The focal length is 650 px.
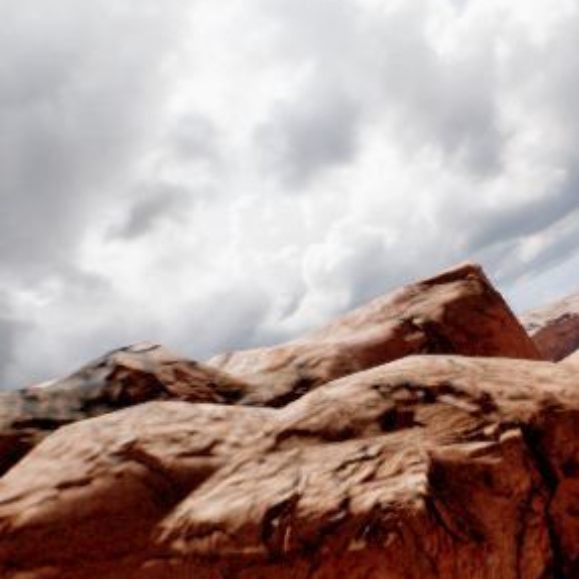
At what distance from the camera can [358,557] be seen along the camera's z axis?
12.5 meters

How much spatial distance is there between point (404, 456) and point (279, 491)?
9.87ft

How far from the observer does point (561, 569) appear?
591 inches

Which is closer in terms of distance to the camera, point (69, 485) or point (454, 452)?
point (454, 452)

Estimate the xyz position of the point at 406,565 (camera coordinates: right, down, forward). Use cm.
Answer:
(237, 560, 1231)

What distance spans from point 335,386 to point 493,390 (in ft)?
15.2

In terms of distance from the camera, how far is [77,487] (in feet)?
52.8

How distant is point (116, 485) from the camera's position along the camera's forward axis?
1599 cm

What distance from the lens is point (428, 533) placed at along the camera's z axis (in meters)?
12.8

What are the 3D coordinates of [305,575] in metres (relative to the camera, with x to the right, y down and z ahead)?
(0.38, 5.86, 12.75)

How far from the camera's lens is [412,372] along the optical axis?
19.1 metres

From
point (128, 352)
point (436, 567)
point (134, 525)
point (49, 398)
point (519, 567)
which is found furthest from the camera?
point (128, 352)

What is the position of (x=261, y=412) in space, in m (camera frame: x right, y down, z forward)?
(-0.70, 3.74, 19.15)

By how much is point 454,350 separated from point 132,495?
13.5 m

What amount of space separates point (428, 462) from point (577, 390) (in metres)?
6.43

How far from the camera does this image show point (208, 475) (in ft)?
53.9

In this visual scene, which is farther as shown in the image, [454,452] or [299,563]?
[454,452]

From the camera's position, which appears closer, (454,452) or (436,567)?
(436,567)

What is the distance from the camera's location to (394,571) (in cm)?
1218

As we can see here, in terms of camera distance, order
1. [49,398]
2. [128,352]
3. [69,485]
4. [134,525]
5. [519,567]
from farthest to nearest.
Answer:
[128,352], [49,398], [69,485], [134,525], [519,567]

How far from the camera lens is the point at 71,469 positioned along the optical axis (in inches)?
665

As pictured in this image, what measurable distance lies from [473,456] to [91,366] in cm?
1340

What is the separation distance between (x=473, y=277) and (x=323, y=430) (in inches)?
551
